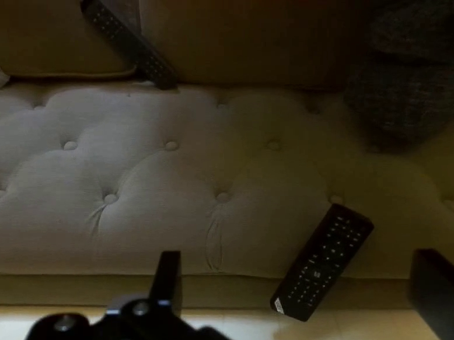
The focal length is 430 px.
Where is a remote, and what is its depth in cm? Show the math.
Pixel: (322, 262)
Opposite edges: (285, 315), (355, 212)
Size in pixels = √((355 - 285)² + (315 - 212)²) = 125 px
Actual size ≈ 16.1 cm
Distance = focal length × actual size / size in pixels = 430 × 16.1 / 125 = 55.4 cm
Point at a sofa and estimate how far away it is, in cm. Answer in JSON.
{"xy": [250, 47], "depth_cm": 70.0}
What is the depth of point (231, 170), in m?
0.630
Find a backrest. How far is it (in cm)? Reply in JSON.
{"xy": [67, 43], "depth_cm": 70.8}
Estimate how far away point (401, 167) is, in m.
0.623
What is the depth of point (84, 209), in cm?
57.7
